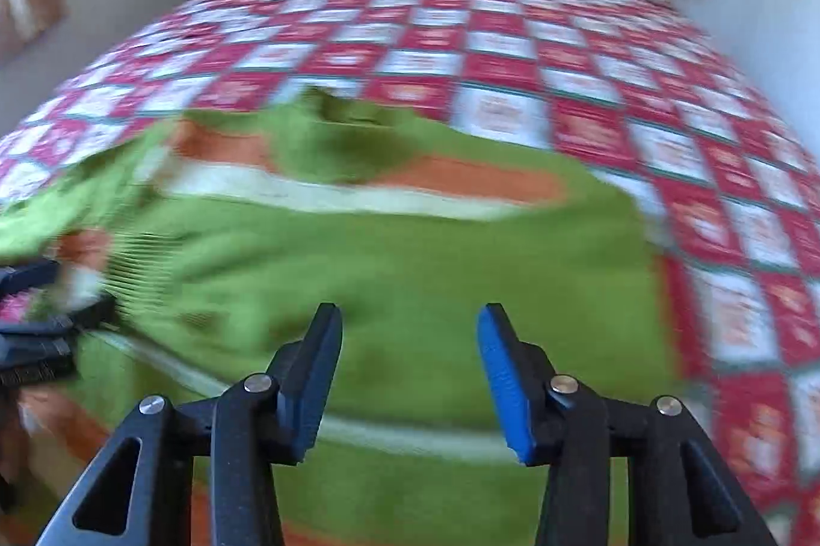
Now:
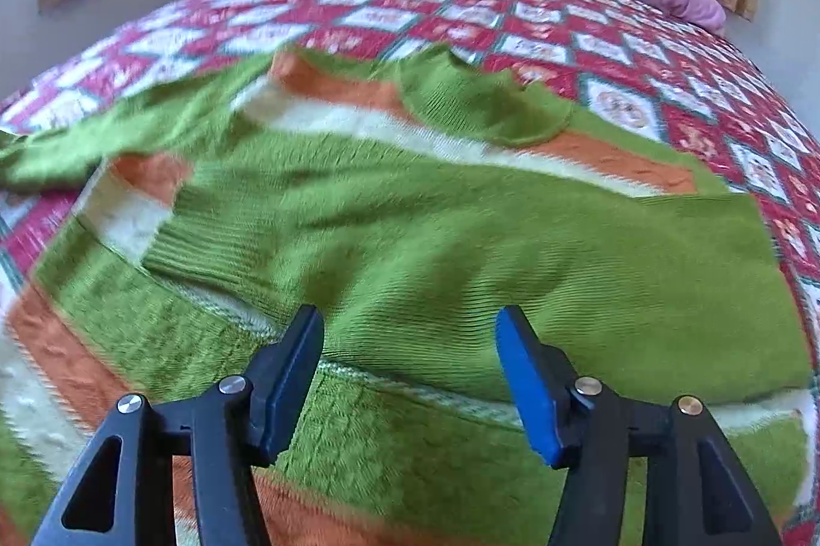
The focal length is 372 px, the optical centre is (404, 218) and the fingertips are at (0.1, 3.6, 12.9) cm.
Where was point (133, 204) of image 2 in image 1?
[78, 275]
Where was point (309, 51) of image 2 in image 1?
[199, 112]
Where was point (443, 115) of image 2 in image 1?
[300, 162]
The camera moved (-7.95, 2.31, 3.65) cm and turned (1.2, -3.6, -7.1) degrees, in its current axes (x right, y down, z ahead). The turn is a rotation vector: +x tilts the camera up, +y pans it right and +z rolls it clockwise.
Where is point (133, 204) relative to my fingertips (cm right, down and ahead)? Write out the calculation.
Match in image 1: (78, 275)
Lens distortion: too large to triangulate
Estimated depth ≈ 17.3 cm
Right of the camera ≈ -15.6 cm
Down from the camera ≈ -0.8 cm
Offset = (right, down, depth) − fingertips = (-15.6, -0.8, 17.3) − (0.1, 3.6, 12.9) = (-15.7, -4.4, 4.4) cm
Between the fingers? no
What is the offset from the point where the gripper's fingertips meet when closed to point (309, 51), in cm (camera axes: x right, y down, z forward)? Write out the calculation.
Match in image 1: (199, 112)
Lens distortion: too large to triangulate
Estimated depth ≈ 28.1 cm
Right of the camera ≈ -7.9 cm
Down from the camera ≈ -14.0 cm
Offset = (right, down, depth) − fingertips = (-7.9, -14.0, 28.1) − (0.1, 3.6, 12.9) = (-8.0, -17.6, 15.2) cm
Between the fingers? no
